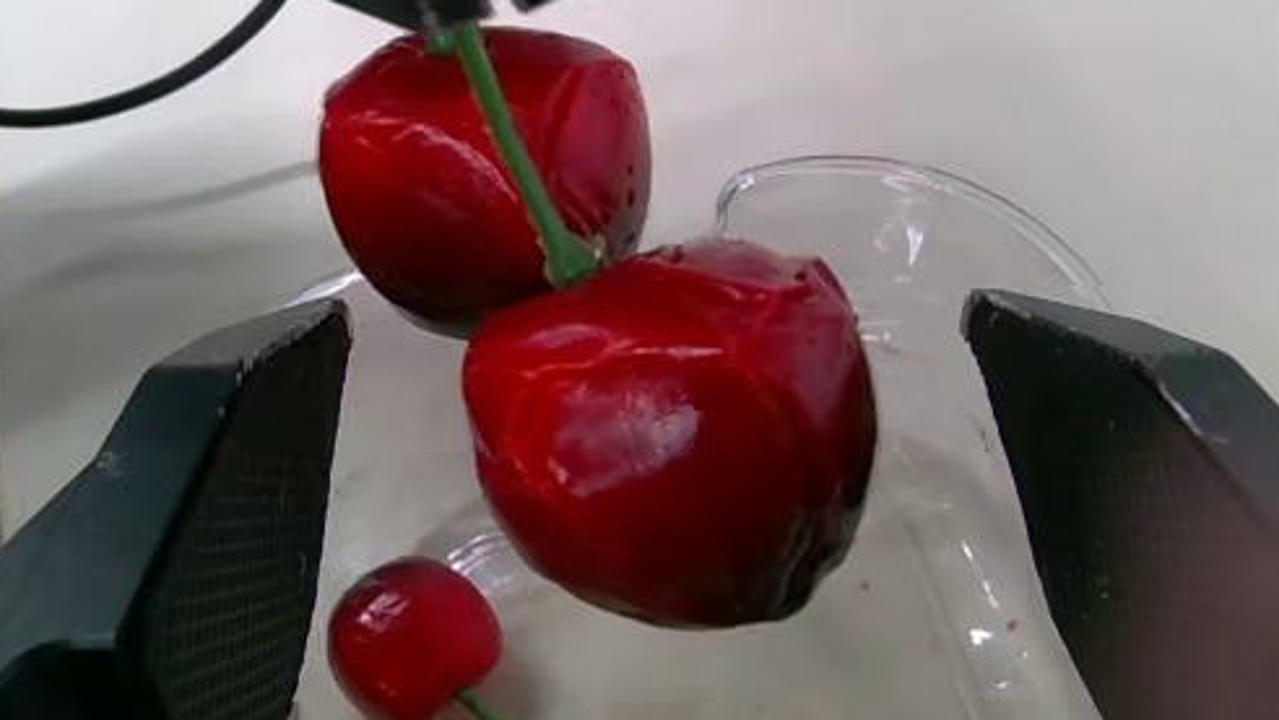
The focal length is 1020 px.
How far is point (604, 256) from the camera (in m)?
0.086
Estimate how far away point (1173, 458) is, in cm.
6.8
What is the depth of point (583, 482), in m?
0.069
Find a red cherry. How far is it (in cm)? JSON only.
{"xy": [669, 406], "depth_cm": 6.9}
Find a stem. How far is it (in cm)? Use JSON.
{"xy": [573, 258], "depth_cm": 8.2}
